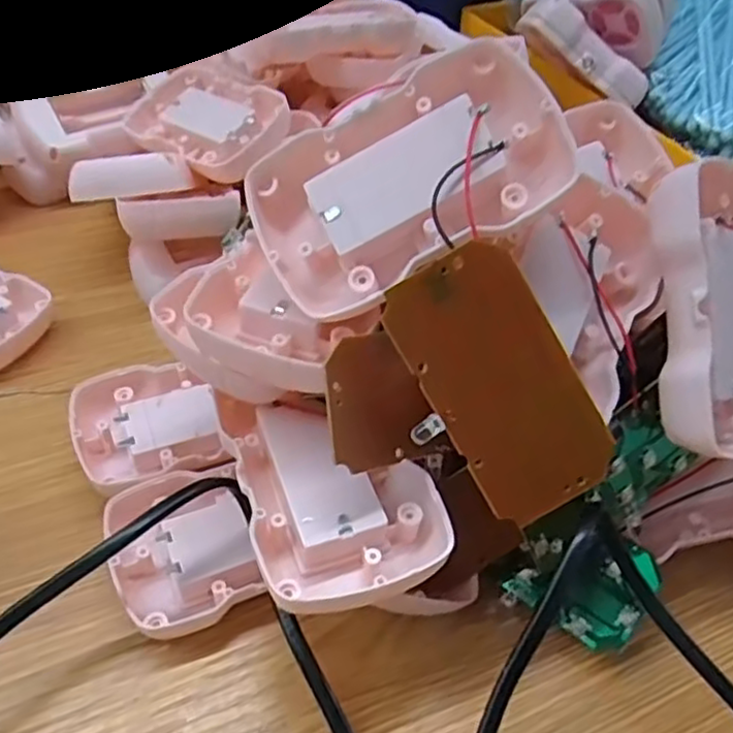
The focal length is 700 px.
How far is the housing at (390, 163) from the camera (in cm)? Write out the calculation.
Edge pixels: (266, 261), (552, 95)
True size ≈ 9.6 cm
Size in the image = sqrt((552 - 266)^2 + (261 - 95)^2) = 331 px
Distance = focal length * true size / size in the image = 700 * 9.6 / 331 = 20.3 cm
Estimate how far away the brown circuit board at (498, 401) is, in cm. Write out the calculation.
Edge pixels: (431, 263), (571, 500)
True size ≈ 7.4 cm
Size in the image = sqrt((571 - 431)^2 + (500 - 263)^2) = 275 px
Distance = focal length * true size / size in the image = 700 * 7.4 / 275 = 18.8 cm
